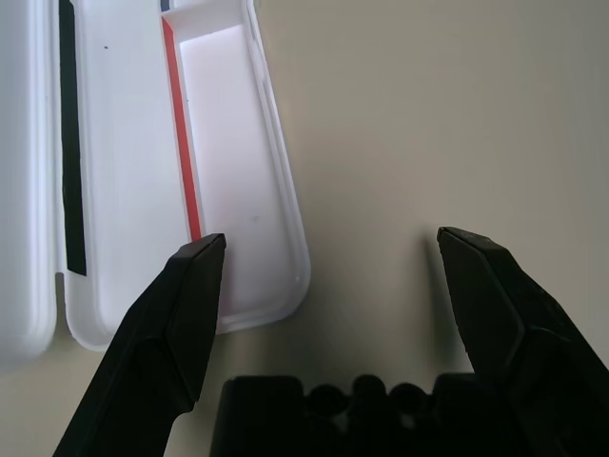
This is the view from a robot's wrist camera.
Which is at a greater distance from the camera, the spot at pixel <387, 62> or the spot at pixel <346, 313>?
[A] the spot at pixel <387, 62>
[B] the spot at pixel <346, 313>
A
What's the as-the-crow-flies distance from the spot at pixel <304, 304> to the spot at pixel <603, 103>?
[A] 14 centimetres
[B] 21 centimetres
A
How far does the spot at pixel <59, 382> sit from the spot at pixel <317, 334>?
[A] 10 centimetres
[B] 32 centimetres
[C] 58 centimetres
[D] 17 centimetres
A
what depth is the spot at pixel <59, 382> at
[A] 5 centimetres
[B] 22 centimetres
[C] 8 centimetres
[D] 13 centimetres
D
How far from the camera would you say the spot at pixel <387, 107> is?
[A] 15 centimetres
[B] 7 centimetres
A
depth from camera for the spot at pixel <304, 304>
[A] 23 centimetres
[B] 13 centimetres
B
